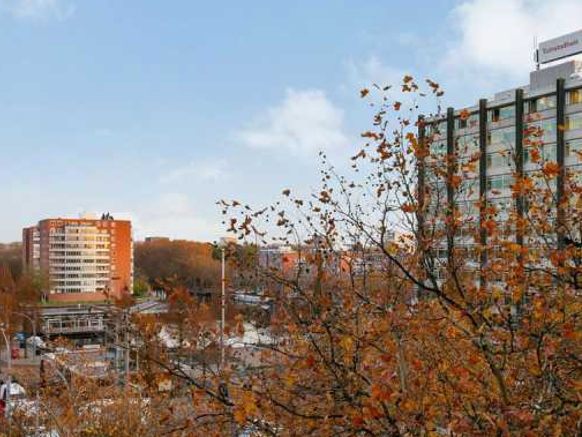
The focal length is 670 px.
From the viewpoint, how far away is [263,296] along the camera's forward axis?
10.8 m

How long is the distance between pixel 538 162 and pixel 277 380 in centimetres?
598

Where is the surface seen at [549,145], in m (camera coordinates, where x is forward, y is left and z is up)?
(44.02, -17.10, 4.80)

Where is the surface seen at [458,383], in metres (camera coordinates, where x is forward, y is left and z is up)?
(7.71, -1.96, -1.92)

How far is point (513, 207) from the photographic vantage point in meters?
11.6

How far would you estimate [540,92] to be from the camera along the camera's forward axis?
4524 centimetres

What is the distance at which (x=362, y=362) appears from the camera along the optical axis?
6.80 m

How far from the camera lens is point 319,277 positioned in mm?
8111

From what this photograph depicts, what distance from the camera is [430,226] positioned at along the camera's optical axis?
8.83m

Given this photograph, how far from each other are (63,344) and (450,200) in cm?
1756

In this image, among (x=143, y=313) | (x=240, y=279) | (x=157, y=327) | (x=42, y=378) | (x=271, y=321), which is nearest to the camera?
(x=157, y=327)

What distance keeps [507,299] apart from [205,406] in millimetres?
4610

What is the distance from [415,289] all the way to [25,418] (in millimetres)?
19680

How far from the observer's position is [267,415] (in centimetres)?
900

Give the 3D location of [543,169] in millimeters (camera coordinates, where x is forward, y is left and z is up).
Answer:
(7698, -2914, 562)

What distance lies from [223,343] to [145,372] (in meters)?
4.24

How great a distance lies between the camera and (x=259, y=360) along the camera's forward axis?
14.4 m

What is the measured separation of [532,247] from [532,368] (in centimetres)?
450

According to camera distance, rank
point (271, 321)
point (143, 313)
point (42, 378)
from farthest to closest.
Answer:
point (42, 378) > point (271, 321) > point (143, 313)

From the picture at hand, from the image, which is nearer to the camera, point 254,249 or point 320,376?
point 320,376

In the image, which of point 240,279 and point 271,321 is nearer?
point 240,279

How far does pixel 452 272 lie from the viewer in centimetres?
683

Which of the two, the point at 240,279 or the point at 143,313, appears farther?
the point at 240,279
